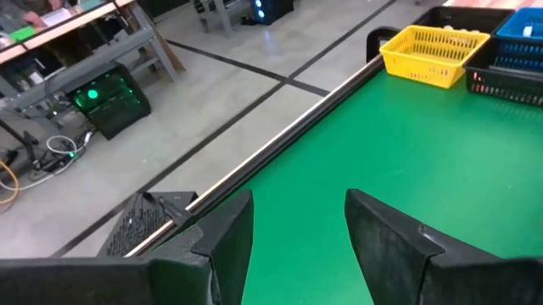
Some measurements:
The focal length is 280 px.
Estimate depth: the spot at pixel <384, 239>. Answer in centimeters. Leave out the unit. 7.5
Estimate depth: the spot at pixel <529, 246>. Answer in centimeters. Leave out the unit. 30.4
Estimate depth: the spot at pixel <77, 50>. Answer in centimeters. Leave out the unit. 271.7
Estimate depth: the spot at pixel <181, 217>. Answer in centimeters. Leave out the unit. 42.0
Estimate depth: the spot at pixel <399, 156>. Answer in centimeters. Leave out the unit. 43.7
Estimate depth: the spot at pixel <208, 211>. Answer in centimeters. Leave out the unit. 45.2
